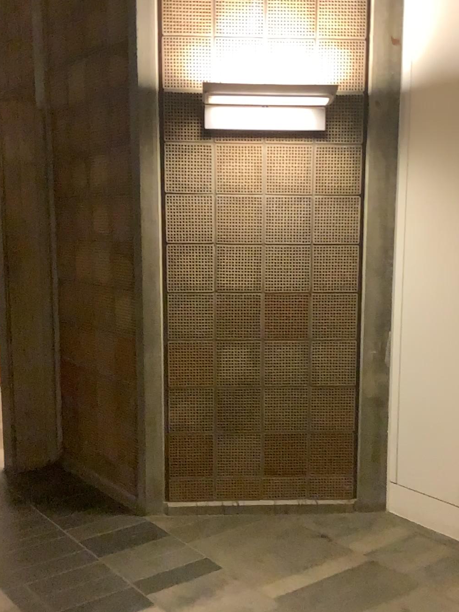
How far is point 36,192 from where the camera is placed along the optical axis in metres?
4.56

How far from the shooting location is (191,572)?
3220 mm

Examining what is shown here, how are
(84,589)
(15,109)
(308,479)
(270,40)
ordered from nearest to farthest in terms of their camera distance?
(84,589) < (270,40) < (308,479) < (15,109)

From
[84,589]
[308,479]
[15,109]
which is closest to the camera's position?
[84,589]

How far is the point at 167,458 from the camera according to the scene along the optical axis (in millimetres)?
3922

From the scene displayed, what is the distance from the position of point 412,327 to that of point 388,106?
1125 mm

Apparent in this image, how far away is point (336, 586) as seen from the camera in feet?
10.1

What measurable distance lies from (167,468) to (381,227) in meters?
1.71

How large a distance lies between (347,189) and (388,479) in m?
1.56

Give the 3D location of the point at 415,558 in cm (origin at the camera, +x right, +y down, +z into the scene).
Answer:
(86, 117, 334)

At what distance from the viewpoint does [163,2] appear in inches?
143

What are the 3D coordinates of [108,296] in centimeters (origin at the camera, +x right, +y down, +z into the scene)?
(-68, -5, 418)

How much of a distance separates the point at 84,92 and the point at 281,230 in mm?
1460

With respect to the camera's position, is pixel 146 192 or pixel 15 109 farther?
pixel 15 109

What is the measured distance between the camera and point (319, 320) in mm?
3846

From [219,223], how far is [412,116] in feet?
3.62

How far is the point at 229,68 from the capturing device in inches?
145

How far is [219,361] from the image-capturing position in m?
3.87

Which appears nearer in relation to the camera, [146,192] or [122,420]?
[146,192]

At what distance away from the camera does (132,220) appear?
383cm

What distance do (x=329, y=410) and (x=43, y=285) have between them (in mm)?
1996

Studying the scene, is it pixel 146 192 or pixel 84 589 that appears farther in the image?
pixel 146 192

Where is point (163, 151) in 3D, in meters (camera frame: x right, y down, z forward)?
(-0.33, -0.78, 3.73)
